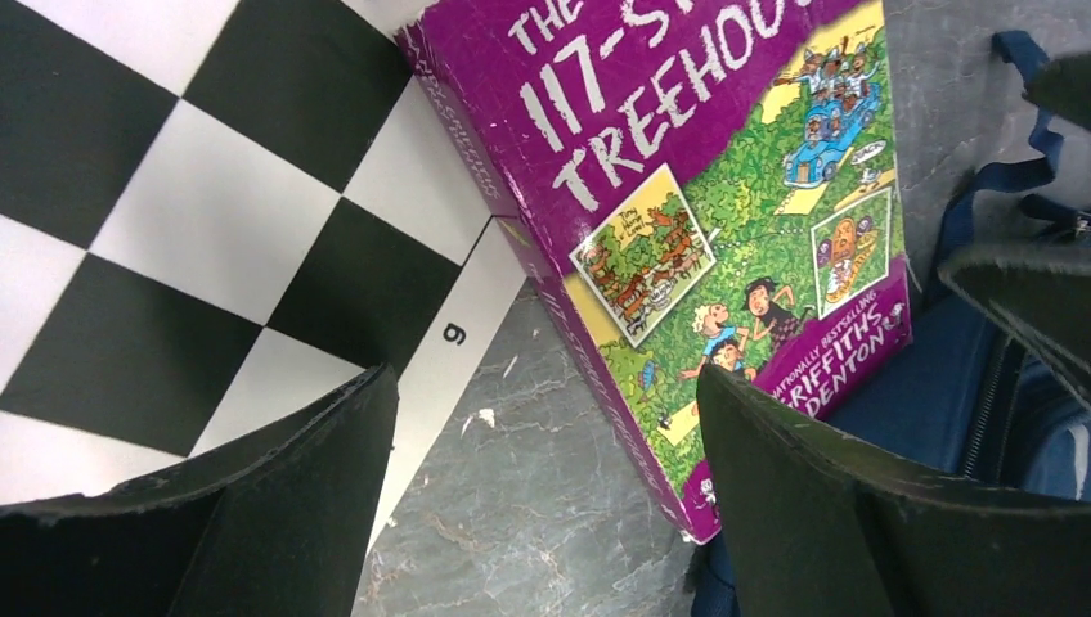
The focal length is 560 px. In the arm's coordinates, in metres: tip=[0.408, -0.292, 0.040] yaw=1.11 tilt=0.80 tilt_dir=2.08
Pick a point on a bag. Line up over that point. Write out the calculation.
Bag: at (990, 423)
Spot straight below the gripper: (505, 352)
Offset right in the picture: about 0.153 m
Offset up in the picture: about -0.032 m
Picture right, in the arm's axes = (cos(yaw), sin(yaw)) = (cos(1.11), sin(1.11)) = (0.445, 0.896)
Picture up, in the arm's axes = (-sin(yaw), cos(yaw)) = (-0.896, 0.445)
Move = offset right * picture right + offset up * picture up = 0.153 * (0.445, 0.896) + (-0.032) * (-0.896, 0.445) = (0.097, 0.123) m
Goal = tip + move = (0.408, -0.292) + (0.097, 0.123) = (0.505, -0.169) m
Distance to move = sqrt(0.097^2 + 0.123^2) = 0.157 m
Lined up already (within 0.02 m)? 0.157 >= 0.02, so no
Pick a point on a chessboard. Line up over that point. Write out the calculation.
Chessboard: at (255, 250)
Spot straight below the gripper: (505, 352)
Offset right in the picture: about -0.064 m
Offset up in the picture: about 0.037 m
Picture right, in the arm's axes = (cos(yaw), sin(yaw)) = (cos(1.11), sin(1.11)) = (0.445, 0.896)
Picture up, in the arm's axes = (-sin(yaw), cos(yaw)) = (-0.896, 0.445)
Move = offset right * picture right + offset up * picture up = -0.064 * (0.445, 0.896) + 0.037 * (-0.896, 0.445) = (-0.062, -0.041) m
Goal = tip + move = (0.408, -0.292) + (-0.062, -0.041) = (0.346, -0.333) m
Distance to move = sqrt((-0.062)^2 + (-0.041)^2) = 0.074 m
Lined up already (within 0.02 m)? 0.074 >= 0.02, so no
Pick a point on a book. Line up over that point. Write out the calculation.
Book: at (668, 125)
Spot straight below the gripper: (505, 352)
Offset right in the picture: about 0.036 m
Offset up in the picture: about 0.066 m
Picture right, in the arm's axes = (cos(yaw), sin(yaw)) = (cos(1.11), sin(1.11)) = (0.445, 0.896)
Picture up, in the arm's axes = (-sin(yaw), cos(yaw)) = (-0.896, 0.445)
Move = offset right * picture right + offset up * picture up = 0.036 * (0.445, 0.896) + 0.066 * (-0.896, 0.445) = (-0.043, 0.062) m
Goal = tip + move = (0.408, -0.292) + (-0.043, 0.062) = (0.365, -0.230) m
Distance to move = sqrt((-0.043)^2 + 0.062^2) = 0.075 m
Lined up already (within 0.02 m)? 0.075 >= 0.02, so no
